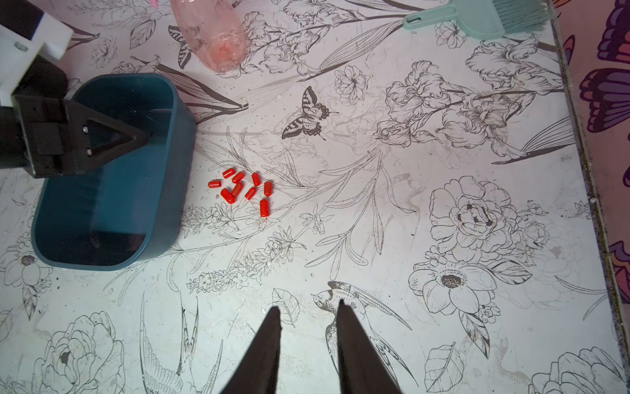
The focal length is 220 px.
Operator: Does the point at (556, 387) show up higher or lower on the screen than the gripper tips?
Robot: lower
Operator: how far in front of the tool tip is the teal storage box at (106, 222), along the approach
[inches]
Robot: 8.6
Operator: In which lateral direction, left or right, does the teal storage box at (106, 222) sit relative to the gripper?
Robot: left
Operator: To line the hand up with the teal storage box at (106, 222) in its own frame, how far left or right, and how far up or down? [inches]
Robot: left 12.3; down 4.0
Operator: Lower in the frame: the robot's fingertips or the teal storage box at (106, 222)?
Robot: the robot's fingertips
